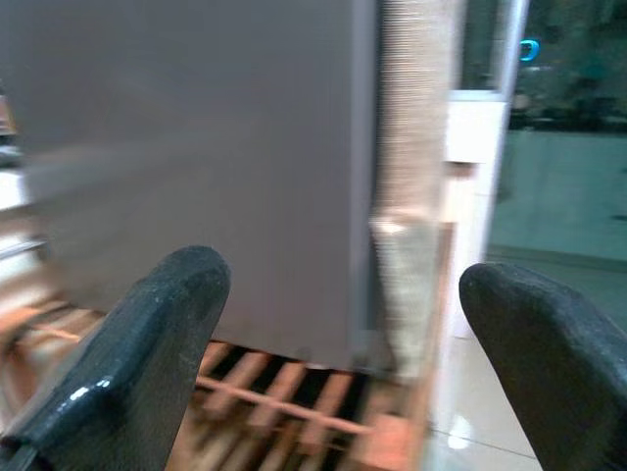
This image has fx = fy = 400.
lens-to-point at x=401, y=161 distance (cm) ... 28.9
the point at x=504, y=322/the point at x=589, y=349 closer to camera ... point at x=589, y=349
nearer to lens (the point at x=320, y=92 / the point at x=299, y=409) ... point at x=320, y=92
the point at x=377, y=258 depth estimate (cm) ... 31.2
